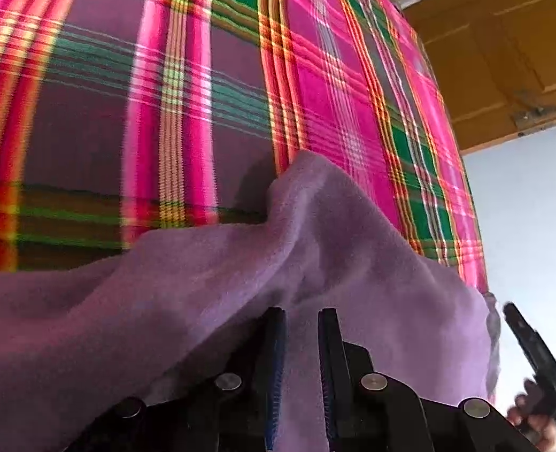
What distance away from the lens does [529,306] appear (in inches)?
38.72

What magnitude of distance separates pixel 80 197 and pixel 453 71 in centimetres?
152.0

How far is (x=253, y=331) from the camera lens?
0.107 metres

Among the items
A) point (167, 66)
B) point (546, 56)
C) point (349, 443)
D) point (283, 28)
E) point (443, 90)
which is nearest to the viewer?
point (349, 443)

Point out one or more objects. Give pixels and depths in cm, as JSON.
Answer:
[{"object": "purple fleece cloth", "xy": [361, 250], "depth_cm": 14.9}, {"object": "pink plaid cover", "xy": [94, 105], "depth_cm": 10.1}]

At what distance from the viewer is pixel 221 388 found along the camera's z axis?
74 mm

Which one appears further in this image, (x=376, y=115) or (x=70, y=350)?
(x=376, y=115)

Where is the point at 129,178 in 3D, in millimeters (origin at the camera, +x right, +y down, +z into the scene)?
(-52, -16, 107)

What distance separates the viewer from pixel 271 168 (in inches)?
6.24

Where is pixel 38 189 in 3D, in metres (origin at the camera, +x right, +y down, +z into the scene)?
(-0.075, -0.012, 0.083)

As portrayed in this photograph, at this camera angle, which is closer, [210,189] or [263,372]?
[263,372]

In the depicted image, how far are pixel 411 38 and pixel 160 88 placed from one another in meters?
0.548

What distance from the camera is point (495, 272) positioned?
3.694 ft

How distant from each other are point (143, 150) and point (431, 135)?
37.9cm

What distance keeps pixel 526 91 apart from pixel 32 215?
1.398 meters

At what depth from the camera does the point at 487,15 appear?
1.082 metres

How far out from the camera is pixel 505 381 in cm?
101.5

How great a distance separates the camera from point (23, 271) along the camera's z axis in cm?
7.3
